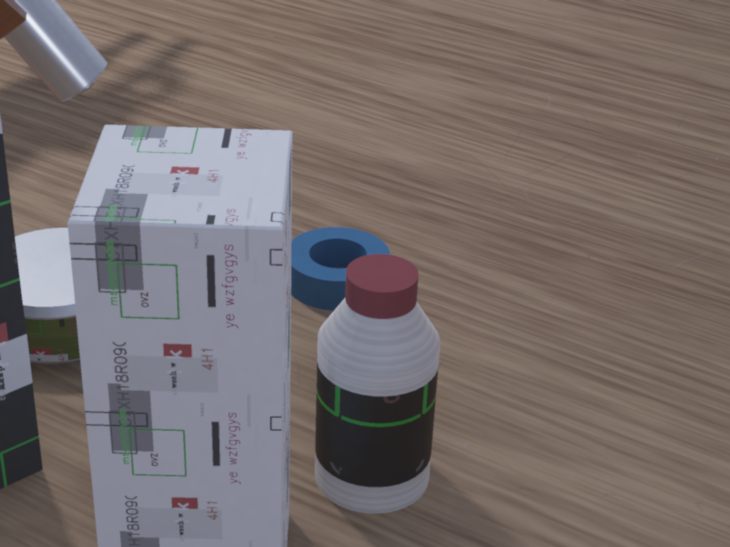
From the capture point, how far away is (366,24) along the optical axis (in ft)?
3.519

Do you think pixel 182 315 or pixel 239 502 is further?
pixel 239 502

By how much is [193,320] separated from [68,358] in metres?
0.241

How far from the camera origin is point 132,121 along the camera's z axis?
0.905 metres

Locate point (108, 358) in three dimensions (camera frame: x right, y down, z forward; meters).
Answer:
(-0.087, 0.029, 0.446)

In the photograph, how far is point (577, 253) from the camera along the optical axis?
777 mm

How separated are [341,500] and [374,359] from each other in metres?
0.078

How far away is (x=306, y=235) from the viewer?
2.445 ft

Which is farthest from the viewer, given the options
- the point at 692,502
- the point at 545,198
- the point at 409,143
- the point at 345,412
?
the point at 409,143

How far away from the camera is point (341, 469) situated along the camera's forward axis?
57.3 cm

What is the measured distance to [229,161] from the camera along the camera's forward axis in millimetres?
457

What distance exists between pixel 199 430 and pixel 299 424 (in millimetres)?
172

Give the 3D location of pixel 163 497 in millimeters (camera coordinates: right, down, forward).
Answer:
(-73, 81, 479)

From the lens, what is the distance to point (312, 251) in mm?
738

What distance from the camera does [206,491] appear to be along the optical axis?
478 millimetres

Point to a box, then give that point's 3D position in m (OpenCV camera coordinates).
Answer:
[186,334], at (-0.059, 0.020, 0.441)

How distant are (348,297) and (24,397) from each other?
149 millimetres

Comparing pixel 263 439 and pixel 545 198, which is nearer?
pixel 263 439
